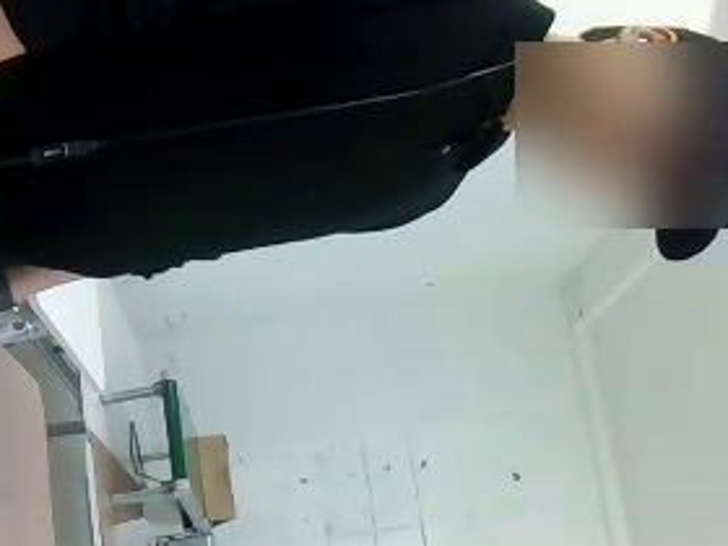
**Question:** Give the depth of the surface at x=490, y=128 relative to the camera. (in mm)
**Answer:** 871

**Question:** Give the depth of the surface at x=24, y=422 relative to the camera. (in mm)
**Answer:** 1049

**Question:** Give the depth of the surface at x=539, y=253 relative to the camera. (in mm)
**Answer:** 3869

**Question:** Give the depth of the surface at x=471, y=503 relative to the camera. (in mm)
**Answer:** 3663

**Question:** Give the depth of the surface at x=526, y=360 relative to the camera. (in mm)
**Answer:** 3928

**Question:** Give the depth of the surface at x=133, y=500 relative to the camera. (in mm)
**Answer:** 2190

